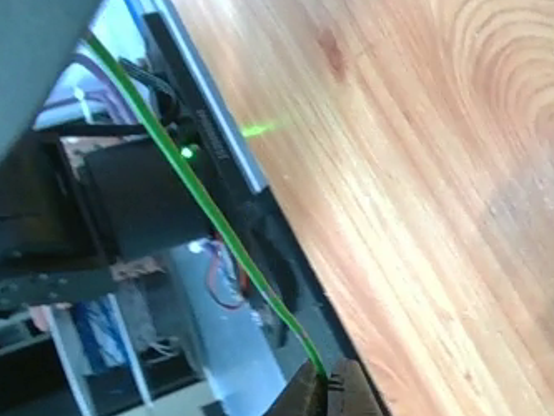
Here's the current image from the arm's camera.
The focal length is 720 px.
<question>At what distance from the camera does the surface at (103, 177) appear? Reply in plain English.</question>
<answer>I'd say 378 mm.</answer>
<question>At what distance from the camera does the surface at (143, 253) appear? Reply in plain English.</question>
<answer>I'd say 388 mm.</answer>
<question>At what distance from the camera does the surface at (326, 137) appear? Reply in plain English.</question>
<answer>I'd say 242 mm.</answer>
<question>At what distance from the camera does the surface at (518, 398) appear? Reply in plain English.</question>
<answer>I'd say 170 mm.</answer>
